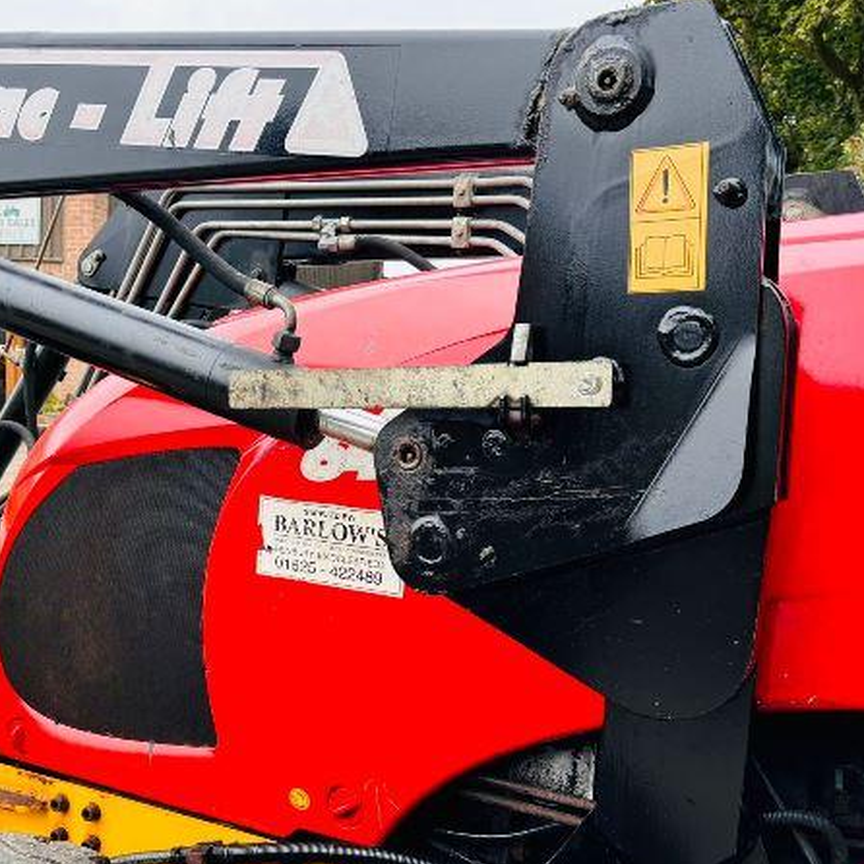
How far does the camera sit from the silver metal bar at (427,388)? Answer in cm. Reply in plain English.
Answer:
The estimated depth of the silver metal bar at (427,388) from the camera is 234.8 cm.
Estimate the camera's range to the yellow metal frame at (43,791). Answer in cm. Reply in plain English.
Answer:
From the lens, the yellow metal frame at (43,791) is about 324.3 cm away.
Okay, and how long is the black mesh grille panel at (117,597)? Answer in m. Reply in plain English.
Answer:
The object referred to as the black mesh grille panel at (117,597) is roughly 0.410 m long.
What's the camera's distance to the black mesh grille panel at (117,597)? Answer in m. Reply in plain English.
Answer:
The distance between the lens and the black mesh grille panel at (117,597) is 3.057 m.
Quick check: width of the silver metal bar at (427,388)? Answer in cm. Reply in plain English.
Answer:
To fit around the silver metal bar at (427,388), the fingers should spread 4.3 cm.
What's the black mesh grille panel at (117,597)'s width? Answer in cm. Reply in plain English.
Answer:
The black mesh grille panel at (117,597) measures 28.7 cm across.
